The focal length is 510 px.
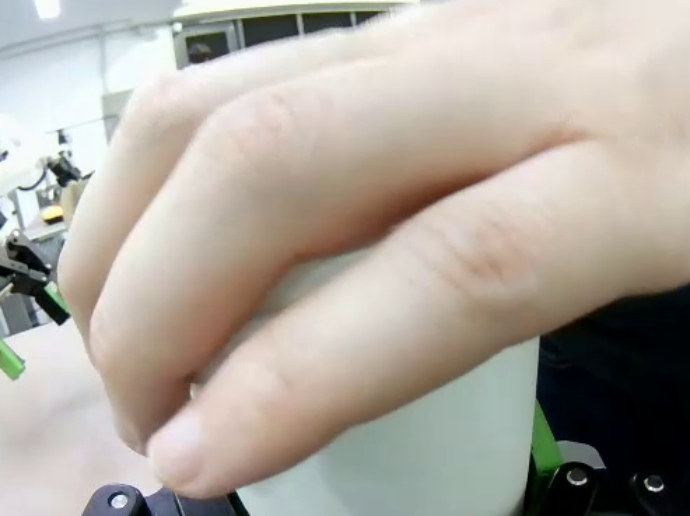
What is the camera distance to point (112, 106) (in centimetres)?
559.3

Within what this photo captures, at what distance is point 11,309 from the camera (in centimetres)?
187.7

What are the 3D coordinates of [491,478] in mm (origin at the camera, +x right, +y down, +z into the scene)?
(27, 40, 85)

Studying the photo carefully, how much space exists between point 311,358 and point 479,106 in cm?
4.0

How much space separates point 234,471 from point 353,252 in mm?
36

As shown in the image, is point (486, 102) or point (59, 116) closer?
point (486, 102)

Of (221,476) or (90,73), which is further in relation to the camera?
(90,73)

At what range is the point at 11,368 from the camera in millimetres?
356

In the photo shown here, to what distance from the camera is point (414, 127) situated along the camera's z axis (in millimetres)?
65

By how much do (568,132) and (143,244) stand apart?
0.203ft

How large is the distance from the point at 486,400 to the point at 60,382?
1.989 feet

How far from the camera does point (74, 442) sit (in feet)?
1.362

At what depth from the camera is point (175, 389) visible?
0.255ft

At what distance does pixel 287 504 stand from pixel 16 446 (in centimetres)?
47.8

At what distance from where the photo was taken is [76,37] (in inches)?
203.60

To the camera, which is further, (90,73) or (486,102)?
(90,73)

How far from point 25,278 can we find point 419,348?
477 millimetres

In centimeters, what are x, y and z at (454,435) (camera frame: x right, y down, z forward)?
(1.7, 2.8, 7.7)

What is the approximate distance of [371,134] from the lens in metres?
0.065

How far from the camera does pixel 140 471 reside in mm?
368

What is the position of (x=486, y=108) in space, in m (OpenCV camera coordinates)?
(0.019, -0.020, 0.065)
